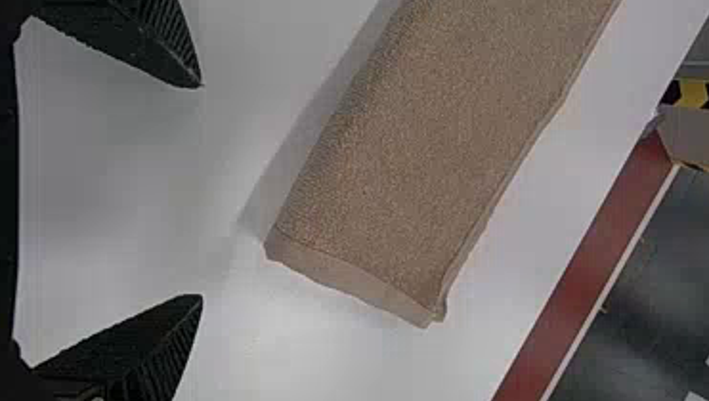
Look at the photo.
When you look at this picture and think about how far things are from the camera, which would you say is nearer, the surface at (444, 245) or the surface at (604, 367)? Answer in JSON.
Answer: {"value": "surface at (444, 245)"}
When you look at this picture and think about how far things are from the camera, which would you say is nearer, the surface at (136, 94) or the surface at (543, 398)? Answer in JSON.
Answer: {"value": "surface at (136, 94)"}
When you look at this picture and think about how far things are from the camera, which would you say is nearer, the surface at (461, 258) or the surface at (558, 264)? Answer in JSON.
Answer: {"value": "surface at (461, 258)"}
